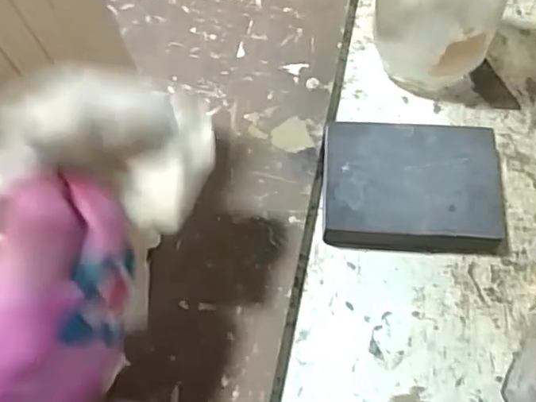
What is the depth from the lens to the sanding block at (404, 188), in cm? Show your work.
Edges: (322, 187), (502, 187)
Physical size across the view ≈ 10.6 cm
Apparent size = 502 − 322 = 180 px
Focal length ≈ 590 px
Depth = focal length × physical size / apparent size = 590 × 10.6 / 180 = 34.7 cm
